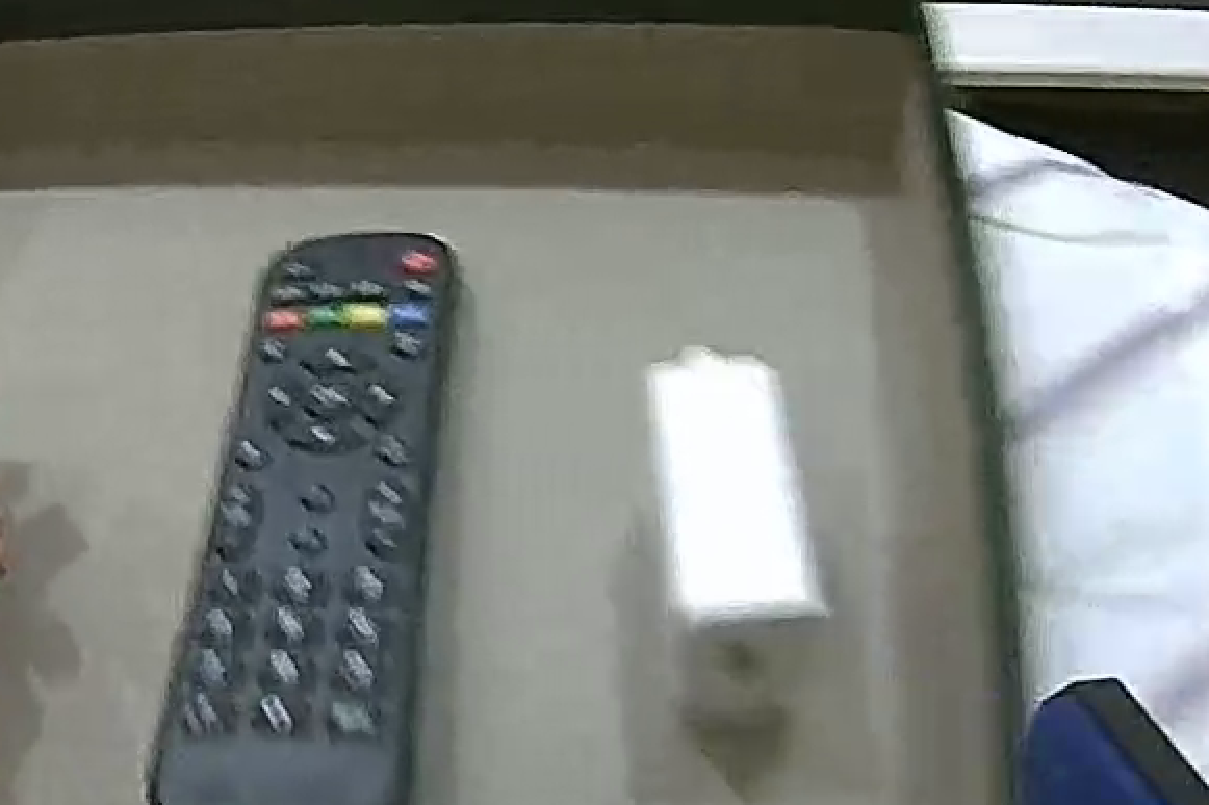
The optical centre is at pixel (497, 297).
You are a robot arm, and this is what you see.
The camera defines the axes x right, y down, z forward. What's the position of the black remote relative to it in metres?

(-0.031, 0.055, 0.217)

